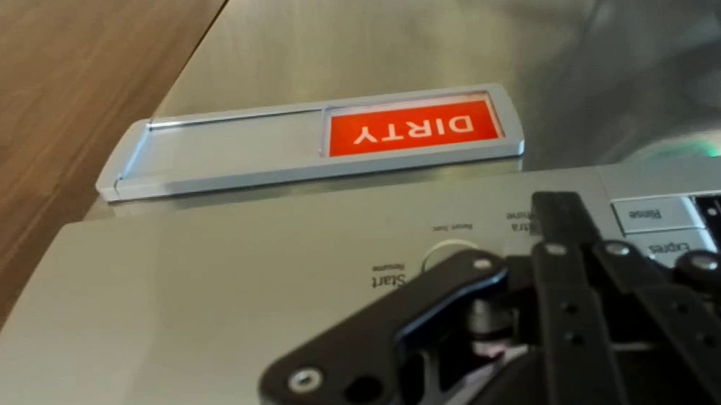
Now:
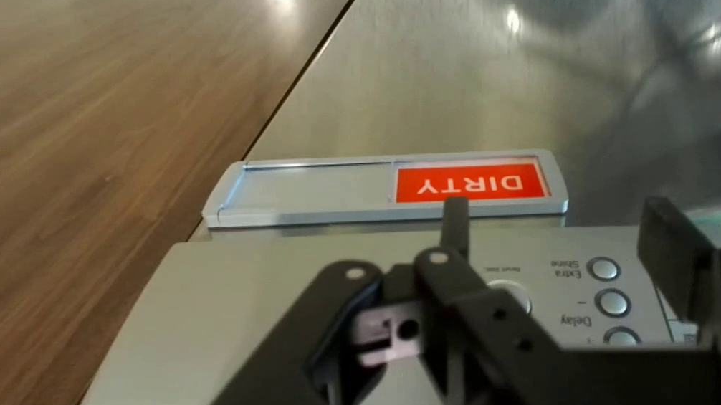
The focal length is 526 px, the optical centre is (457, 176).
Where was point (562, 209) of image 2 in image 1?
[518, 151]
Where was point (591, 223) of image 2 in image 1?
[551, 165]
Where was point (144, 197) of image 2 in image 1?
[36, 169]
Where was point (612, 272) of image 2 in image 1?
hidden
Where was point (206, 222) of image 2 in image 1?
[103, 196]
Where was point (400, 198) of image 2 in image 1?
[333, 151]
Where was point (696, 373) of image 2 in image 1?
on the gripper
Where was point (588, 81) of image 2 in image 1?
[541, 4]
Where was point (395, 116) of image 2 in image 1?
[328, 55]
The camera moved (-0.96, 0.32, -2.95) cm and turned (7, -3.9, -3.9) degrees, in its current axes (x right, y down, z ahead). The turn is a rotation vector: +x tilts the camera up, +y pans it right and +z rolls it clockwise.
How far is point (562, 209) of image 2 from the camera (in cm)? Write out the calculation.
In image 1: (518, 151)
Lens distortion: small
Corrected for the turn = (518, 151) rotated by (-7, 3.9, 3.9) degrees = (554, 221)
Disparity in y = 221 - 209 = 12 px
Pixels from centre = 221 - 176 = 45 px
Depth = (focal length · move down - pixels from centre · move ahead) / disparity = (526 · 0.32 - 45 · (-2.95)) / 12 = (168.32 - (-132.75)) / 12 = 301.07 / 12 = 25.1 cm
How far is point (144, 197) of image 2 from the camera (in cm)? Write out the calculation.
In image 1: (36, 169)
Lens distortion: small
Corrected for the turn = (36, 169) rotated by (-7, 3.9, 3.9) degrees = (90, 206)
Disparity in x = 90 - 144 = -54 px
Pixels from centre = 90 - 457 = -367 px
Depth = (focal length · move right - pixels from centre · move ahead) / disparity = (526 · (-0.96) - (-367) · (-2.95)) / (-54) = (-504.96 - 1082.65) / (-54) = -1587.61 / (-54) = 29.4 cm
